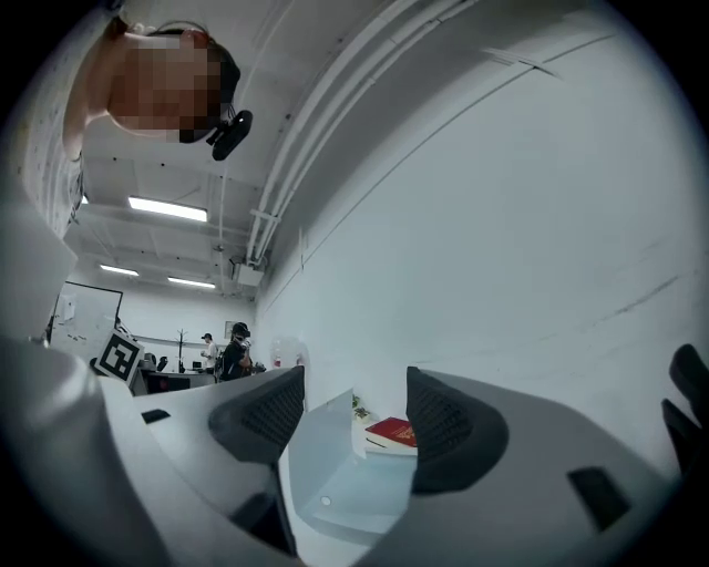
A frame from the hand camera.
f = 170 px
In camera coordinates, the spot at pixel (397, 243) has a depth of 836mm.
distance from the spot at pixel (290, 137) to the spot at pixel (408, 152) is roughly 950mm
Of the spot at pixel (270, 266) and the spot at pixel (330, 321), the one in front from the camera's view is the spot at pixel (330, 321).
